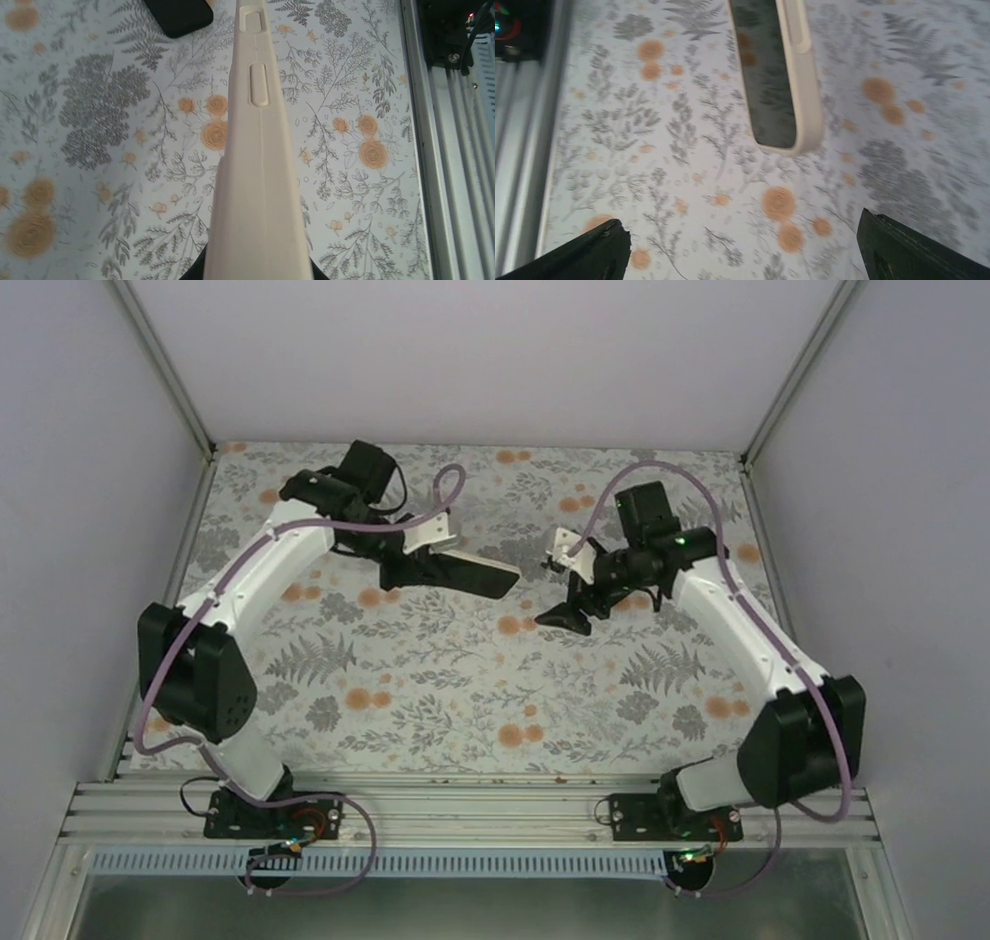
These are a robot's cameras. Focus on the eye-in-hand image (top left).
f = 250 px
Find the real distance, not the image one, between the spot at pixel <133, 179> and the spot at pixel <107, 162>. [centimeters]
3.7

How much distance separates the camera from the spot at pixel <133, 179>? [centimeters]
28.6

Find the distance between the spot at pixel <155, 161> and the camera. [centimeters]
29.5

